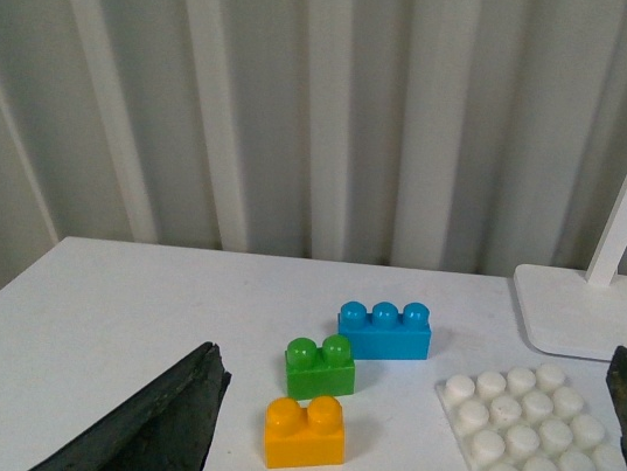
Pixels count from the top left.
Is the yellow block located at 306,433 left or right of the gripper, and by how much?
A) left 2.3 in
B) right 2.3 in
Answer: A) left 2.3 in
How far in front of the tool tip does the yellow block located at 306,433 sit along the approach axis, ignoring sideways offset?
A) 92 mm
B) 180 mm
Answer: B) 180 mm
